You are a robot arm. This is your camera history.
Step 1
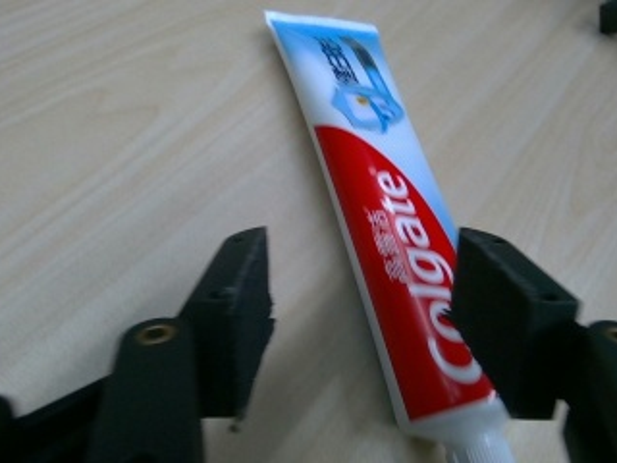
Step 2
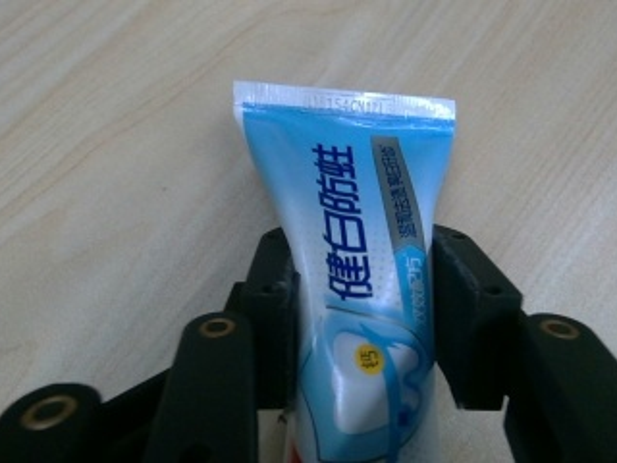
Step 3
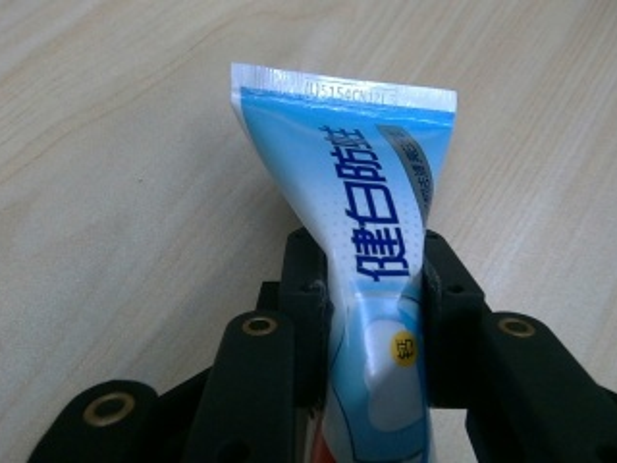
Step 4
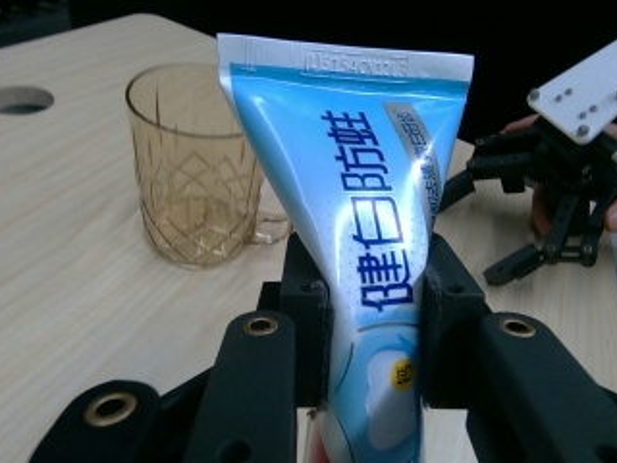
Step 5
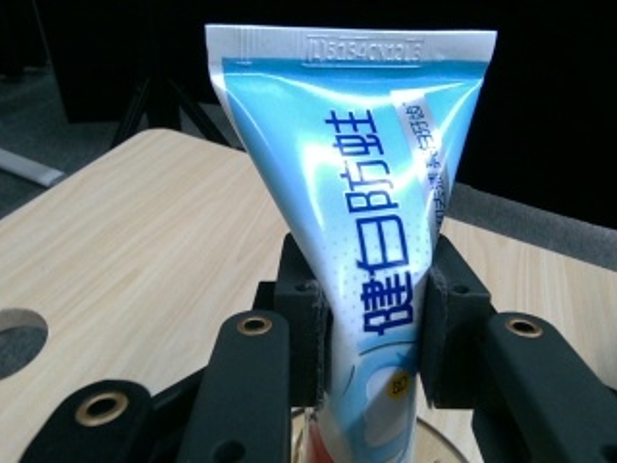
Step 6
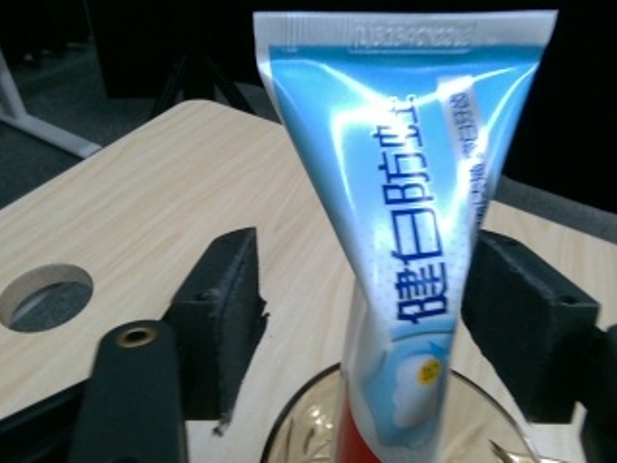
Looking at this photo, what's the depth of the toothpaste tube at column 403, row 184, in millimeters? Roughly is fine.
75

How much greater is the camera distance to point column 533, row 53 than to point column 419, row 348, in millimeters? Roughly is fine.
25

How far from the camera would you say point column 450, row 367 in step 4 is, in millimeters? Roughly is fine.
79

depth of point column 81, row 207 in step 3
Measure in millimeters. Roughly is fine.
115

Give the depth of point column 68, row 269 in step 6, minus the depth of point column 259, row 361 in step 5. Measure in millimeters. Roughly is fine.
207

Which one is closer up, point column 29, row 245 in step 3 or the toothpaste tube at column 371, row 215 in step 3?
toothpaste tube at column 371, row 215 in step 3

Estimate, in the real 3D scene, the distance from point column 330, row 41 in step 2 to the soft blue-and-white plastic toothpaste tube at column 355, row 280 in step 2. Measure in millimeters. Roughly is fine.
86

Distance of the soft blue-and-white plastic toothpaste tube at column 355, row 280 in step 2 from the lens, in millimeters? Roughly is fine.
78

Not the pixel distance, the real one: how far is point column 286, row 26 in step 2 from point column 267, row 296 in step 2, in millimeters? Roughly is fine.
97

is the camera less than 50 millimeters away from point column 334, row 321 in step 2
Nope.

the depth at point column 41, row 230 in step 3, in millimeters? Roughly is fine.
112

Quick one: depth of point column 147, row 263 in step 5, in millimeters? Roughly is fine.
297

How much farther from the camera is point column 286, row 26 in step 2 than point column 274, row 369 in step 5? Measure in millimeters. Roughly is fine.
71

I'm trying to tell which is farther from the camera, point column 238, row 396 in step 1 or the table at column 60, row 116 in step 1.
table at column 60, row 116 in step 1

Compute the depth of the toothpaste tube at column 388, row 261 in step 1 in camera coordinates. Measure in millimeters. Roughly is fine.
139

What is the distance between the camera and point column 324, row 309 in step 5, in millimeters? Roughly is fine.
81

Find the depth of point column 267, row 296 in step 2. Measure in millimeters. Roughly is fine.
71

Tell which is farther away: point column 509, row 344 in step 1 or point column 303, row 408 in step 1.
point column 303, row 408 in step 1

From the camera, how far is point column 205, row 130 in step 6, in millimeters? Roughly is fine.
394

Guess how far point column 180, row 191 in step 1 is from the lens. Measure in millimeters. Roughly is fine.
162

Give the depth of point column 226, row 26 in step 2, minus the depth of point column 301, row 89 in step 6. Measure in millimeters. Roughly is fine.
57

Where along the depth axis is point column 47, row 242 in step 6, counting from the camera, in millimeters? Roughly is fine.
280

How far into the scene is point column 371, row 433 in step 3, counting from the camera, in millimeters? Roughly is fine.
72

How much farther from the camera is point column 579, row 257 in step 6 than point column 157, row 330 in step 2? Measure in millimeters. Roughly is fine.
204

